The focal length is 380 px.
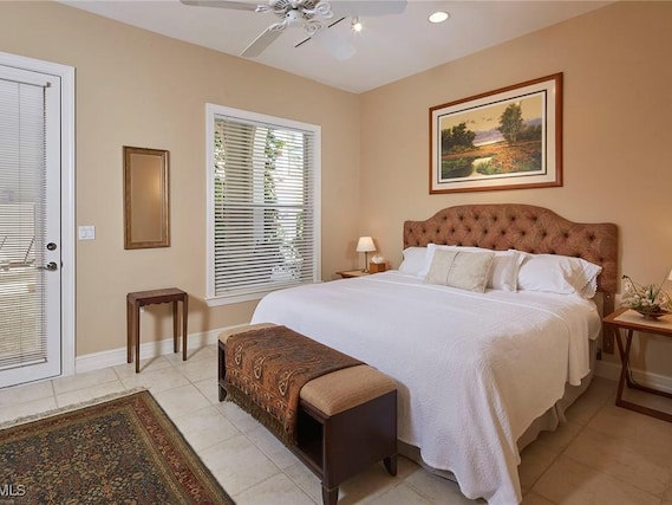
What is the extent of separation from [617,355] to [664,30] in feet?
7.98

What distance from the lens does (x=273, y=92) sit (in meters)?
4.11

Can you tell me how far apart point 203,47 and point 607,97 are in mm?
3539

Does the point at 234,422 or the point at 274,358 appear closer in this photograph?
the point at 274,358

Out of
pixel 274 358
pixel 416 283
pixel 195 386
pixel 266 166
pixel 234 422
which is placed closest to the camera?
pixel 274 358

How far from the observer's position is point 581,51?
315cm

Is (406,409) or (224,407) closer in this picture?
(406,409)

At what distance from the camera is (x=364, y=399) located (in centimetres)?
168

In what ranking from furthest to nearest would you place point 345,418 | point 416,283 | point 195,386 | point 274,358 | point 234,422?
point 416,283, point 195,386, point 234,422, point 274,358, point 345,418

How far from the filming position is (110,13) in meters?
2.98

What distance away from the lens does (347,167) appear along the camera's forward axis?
495 cm

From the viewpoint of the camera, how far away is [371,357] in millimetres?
2038

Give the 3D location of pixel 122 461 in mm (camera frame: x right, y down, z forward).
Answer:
(-1112, 1086, 1909)

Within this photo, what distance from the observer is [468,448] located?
5.35ft

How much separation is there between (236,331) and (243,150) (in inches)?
86.4

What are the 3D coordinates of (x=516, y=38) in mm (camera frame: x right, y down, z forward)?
(1654, -1962, 3510)

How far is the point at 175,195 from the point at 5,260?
1.36m

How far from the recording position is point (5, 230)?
2661 mm

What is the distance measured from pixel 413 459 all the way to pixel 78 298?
9.17 feet

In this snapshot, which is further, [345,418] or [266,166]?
[266,166]

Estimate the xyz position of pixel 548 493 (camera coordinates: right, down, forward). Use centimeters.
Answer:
(98, 112, 178)

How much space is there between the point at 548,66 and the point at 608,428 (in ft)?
9.40

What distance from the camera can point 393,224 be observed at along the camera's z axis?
184 inches
